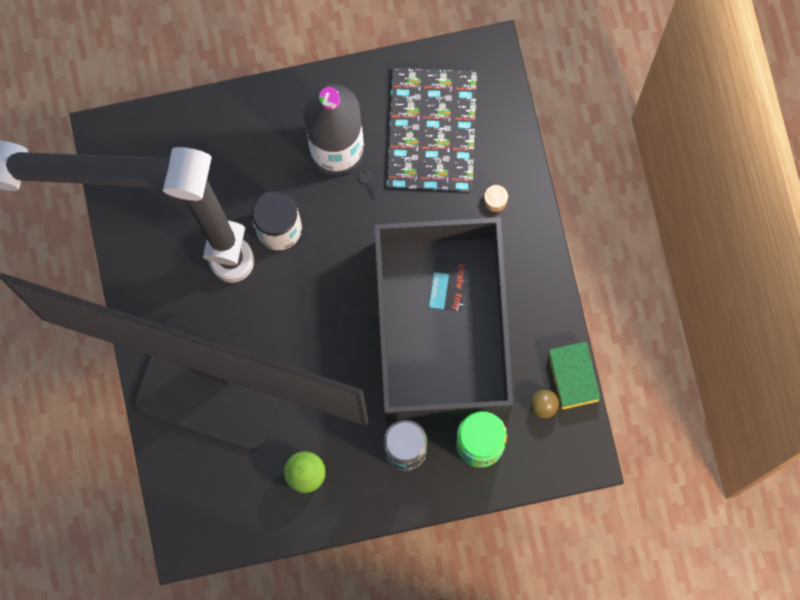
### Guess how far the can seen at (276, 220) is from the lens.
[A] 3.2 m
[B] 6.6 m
[A] 3.2 m

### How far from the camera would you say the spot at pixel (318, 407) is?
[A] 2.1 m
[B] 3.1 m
[B] 3.1 m

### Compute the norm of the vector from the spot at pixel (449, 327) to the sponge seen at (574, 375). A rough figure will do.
0.2 m

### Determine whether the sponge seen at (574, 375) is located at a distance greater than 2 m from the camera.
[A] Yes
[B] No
[A] Yes

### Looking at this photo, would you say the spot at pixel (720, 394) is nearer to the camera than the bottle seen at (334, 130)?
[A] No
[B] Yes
[A] No

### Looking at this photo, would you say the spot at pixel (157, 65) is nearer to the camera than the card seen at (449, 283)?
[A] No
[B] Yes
[A] No

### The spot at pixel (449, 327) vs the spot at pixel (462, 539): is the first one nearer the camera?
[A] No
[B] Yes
[B] Yes

